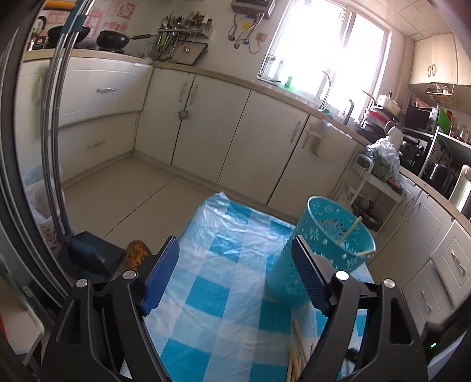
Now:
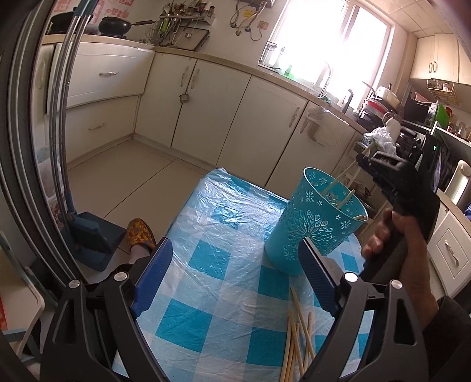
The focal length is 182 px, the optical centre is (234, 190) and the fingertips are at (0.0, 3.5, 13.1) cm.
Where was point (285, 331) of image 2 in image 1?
[287, 365]
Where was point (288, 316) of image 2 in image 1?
[290, 350]
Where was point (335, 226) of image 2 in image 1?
[341, 264]
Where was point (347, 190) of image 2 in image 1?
[354, 217]
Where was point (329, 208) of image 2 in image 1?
[334, 247]
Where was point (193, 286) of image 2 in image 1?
[191, 325]
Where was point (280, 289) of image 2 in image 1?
[282, 322]
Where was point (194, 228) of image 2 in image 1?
[191, 262]
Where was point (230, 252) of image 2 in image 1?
[229, 287]
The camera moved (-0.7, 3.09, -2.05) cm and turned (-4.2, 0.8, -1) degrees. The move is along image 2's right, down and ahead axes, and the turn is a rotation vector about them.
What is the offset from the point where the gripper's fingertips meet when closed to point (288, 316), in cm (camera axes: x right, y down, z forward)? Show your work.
In image 1: (290, 350)
Lens distortion: too large to triangulate
Estimated depth ≈ 21.5 cm
Right of the camera ≈ 8.2 cm
Down from the camera ≈ 18.9 cm
From the fingertips = (right, down, depth) - fingertips = (8.2, 18.9, 21.5) - (0.0, 3.5, 13.1) = (8.2, 15.4, 8.4) cm
Between the fingers? no
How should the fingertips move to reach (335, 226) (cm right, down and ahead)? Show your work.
In image 1: (341, 264)
Lens distortion: too large to triangulate
Estimated depth ≈ 20.8 cm
Right of the camera ≈ 13.2 cm
Down from the camera ≈ 4.7 cm
From the fingertips = (right, down, depth) - fingertips = (13.2, 4.7, 20.8) - (0.0, 3.5, 13.1) = (13.2, 1.2, 7.7) cm
Between the fingers? no
